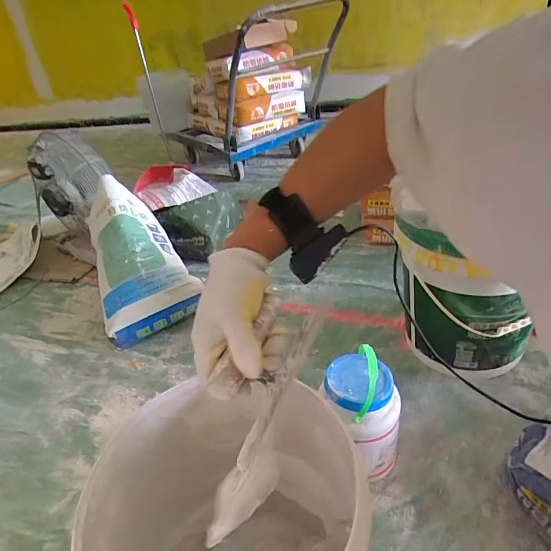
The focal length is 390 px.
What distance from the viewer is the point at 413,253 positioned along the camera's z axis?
742mm

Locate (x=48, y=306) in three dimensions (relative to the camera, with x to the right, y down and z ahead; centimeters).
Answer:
(-74.5, 10.1, 128.5)

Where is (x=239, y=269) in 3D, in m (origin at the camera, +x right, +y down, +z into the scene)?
(-0.035, -0.006, 0.381)

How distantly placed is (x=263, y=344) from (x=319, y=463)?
0.249 m

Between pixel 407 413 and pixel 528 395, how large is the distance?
0.246 m

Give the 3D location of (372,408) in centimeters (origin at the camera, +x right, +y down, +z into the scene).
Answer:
(15.2, 21.0, 61.9)

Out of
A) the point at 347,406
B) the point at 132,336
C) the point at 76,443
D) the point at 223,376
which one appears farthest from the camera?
the point at 132,336

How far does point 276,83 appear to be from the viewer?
1660 mm

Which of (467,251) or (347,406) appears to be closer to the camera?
(467,251)

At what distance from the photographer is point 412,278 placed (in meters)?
0.804

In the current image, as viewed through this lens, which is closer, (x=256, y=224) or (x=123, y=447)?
(x=256, y=224)

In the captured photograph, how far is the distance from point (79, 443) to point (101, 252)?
488 mm

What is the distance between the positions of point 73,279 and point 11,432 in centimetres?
61.6

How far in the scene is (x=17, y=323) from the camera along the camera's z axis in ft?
4.015

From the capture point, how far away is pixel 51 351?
1114 millimetres

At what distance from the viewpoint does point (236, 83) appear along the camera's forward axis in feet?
5.120

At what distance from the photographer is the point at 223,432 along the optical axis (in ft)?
1.921

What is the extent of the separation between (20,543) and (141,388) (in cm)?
35.6

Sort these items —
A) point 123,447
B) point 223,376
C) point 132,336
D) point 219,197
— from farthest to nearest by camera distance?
point 219,197, point 132,336, point 123,447, point 223,376

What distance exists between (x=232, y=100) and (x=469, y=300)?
1380mm

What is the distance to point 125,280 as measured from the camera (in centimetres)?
105.3

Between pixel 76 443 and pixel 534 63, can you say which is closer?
pixel 534 63

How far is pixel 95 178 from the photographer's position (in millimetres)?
1328
